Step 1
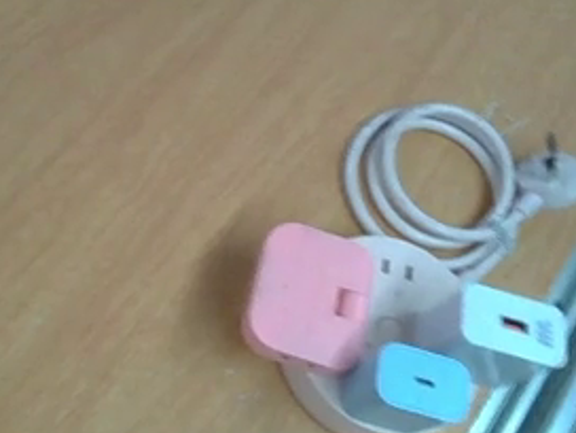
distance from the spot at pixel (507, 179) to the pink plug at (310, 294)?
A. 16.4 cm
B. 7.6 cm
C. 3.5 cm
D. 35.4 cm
A. 16.4 cm
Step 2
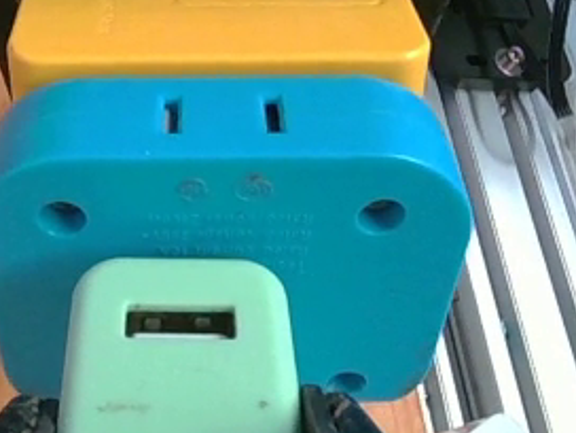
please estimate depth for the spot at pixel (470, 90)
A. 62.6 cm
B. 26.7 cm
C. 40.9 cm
C. 40.9 cm
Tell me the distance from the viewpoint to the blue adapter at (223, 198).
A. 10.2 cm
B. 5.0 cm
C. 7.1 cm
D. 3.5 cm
A. 10.2 cm
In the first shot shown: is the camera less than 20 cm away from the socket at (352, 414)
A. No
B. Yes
A. No
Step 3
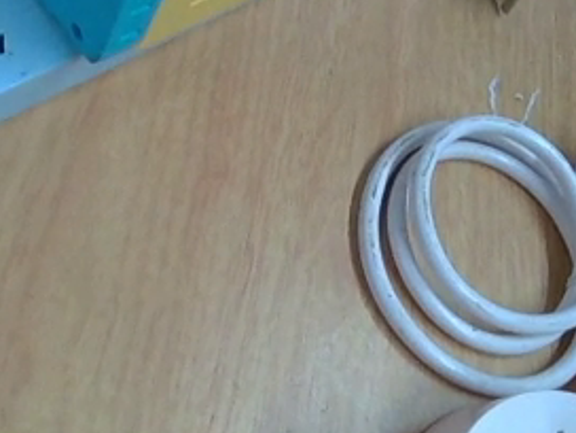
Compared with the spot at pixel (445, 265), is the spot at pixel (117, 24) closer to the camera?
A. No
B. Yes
B. Yes
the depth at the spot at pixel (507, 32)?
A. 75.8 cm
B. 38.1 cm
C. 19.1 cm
B. 38.1 cm
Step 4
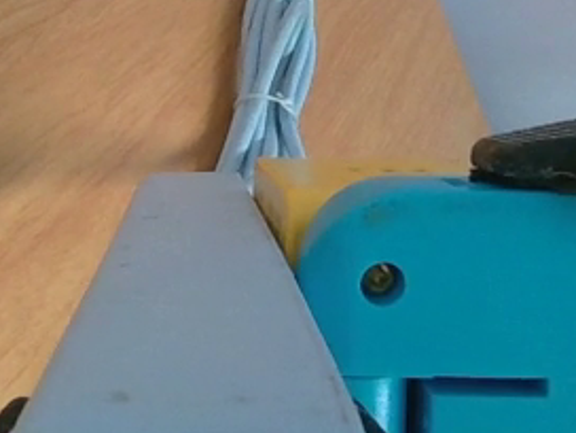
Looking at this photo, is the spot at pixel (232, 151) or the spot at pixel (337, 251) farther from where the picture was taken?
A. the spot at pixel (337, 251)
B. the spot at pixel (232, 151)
B. the spot at pixel (232, 151)
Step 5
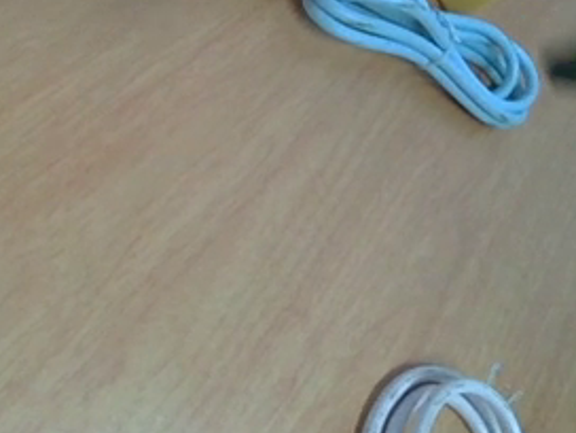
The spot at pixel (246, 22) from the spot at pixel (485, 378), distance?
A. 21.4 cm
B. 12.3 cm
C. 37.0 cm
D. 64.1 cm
A. 21.4 cm
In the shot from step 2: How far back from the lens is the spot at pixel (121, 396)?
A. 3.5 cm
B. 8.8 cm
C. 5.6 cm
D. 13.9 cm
B. 8.8 cm
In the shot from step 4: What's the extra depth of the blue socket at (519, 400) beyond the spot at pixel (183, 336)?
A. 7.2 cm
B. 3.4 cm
B. 3.4 cm
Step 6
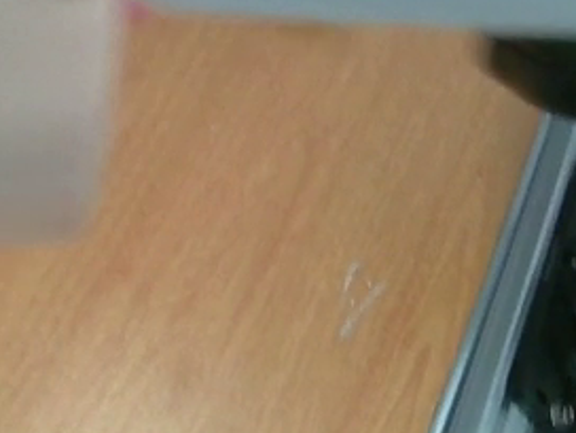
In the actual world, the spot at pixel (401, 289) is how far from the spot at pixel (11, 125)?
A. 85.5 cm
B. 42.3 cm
B. 42.3 cm
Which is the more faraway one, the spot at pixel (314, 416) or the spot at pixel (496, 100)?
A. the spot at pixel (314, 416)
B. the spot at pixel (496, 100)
B. the spot at pixel (496, 100)
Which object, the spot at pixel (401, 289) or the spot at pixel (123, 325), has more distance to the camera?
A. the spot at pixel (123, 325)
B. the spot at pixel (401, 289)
B. the spot at pixel (401, 289)
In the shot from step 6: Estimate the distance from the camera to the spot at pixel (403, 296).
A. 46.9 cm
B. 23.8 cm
A. 46.9 cm
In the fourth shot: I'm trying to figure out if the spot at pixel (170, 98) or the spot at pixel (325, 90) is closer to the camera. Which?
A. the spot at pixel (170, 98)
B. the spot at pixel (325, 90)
A. the spot at pixel (170, 98)
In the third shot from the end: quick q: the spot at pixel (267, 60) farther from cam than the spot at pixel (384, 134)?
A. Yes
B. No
B. No
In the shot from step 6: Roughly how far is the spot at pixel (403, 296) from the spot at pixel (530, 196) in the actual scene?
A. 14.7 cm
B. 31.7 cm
A. 14.7 cm
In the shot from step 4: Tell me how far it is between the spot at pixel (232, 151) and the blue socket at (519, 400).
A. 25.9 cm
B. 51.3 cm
A. 25.9 cm
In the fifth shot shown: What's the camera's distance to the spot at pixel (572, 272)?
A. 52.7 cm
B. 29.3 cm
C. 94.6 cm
A. 52.7 cm
